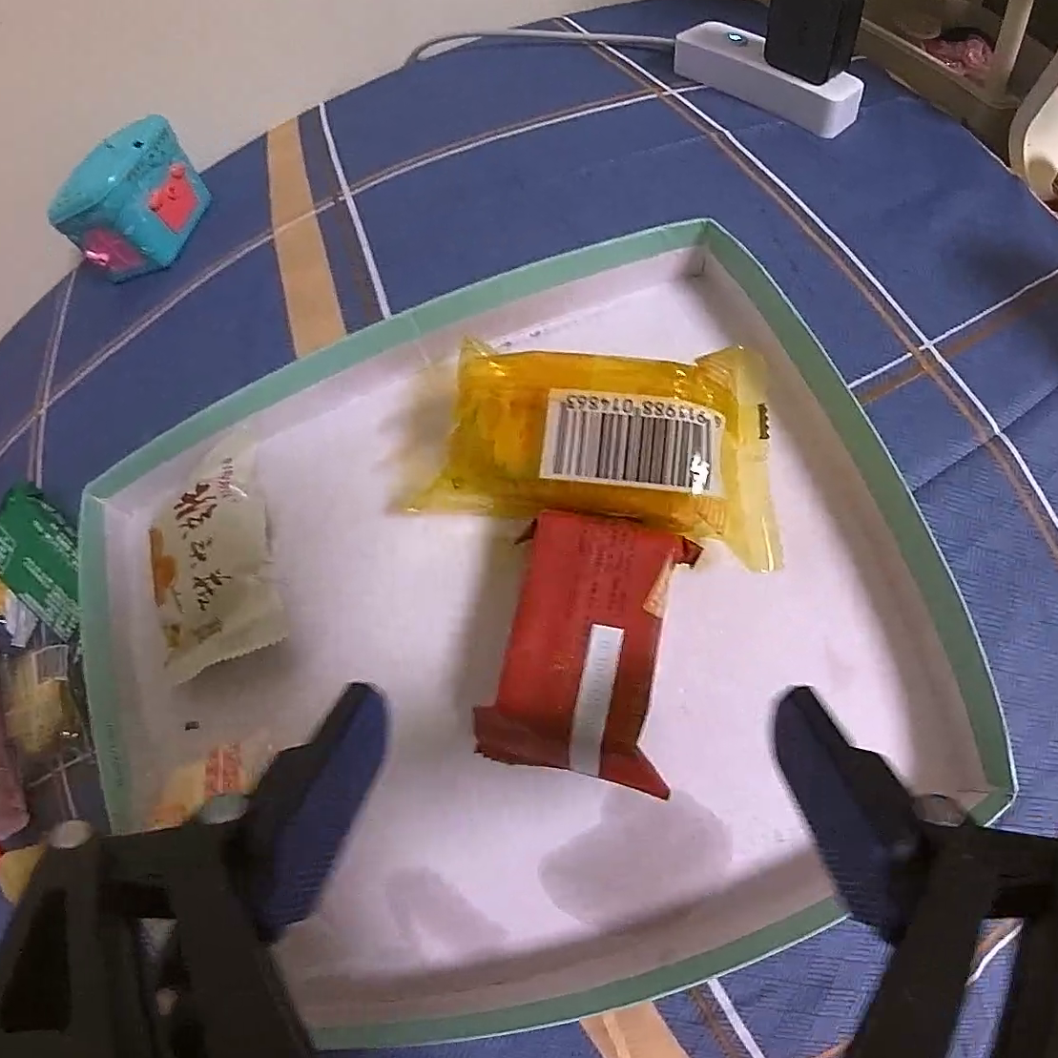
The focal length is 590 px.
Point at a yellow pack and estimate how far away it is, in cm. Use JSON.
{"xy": [661, 446], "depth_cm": 15.4}
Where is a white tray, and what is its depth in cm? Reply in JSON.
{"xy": [492, 898], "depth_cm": 15.8}
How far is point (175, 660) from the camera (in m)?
0.182
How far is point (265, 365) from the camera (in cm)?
23.5
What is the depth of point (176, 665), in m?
0.182
